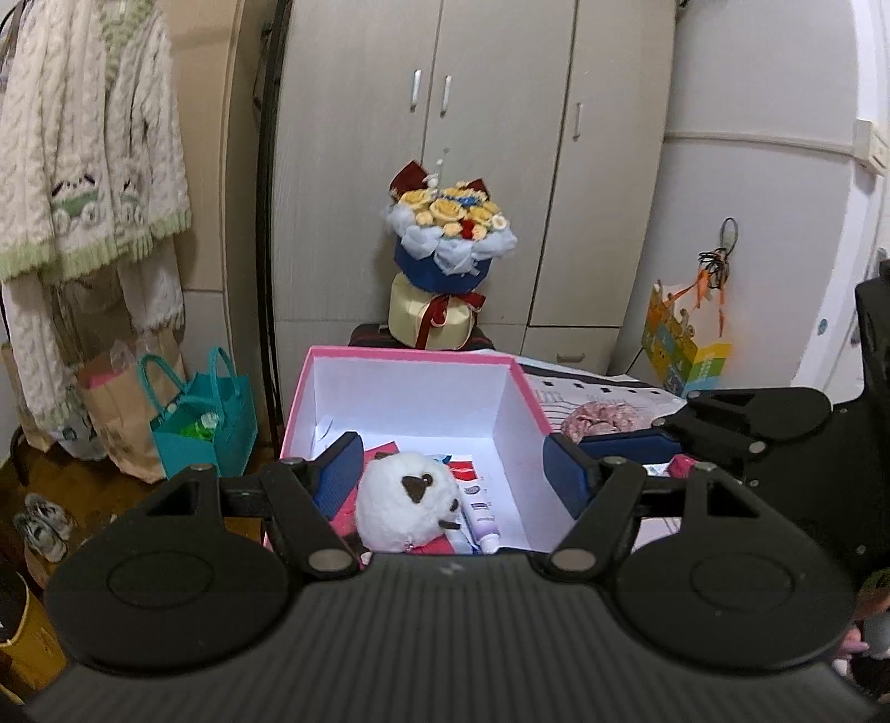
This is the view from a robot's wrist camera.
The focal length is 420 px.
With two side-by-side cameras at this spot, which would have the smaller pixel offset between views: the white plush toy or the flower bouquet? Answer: The flower bouquet.
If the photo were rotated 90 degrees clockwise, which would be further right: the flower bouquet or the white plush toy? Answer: The flower bouquet.
